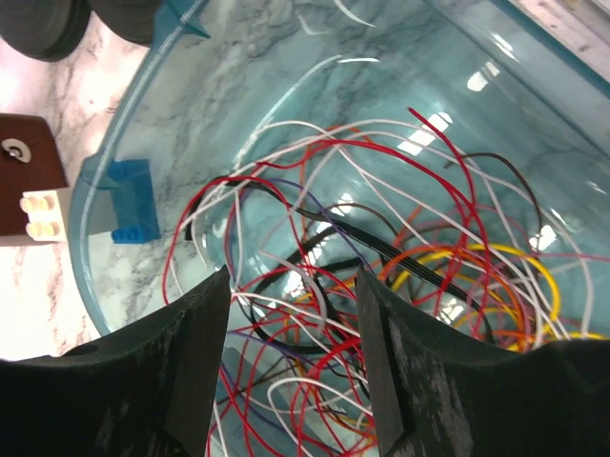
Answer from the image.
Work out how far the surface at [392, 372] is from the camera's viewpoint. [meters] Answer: 0.091 meters
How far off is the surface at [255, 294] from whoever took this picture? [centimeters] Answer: 24.6 centimeters
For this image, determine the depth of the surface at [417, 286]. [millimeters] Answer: 213 millimeters
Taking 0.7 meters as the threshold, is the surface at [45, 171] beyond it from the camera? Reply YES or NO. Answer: NO
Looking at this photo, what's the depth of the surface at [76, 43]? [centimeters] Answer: 28.9 centimeters
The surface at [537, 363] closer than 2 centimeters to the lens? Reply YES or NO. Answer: NO
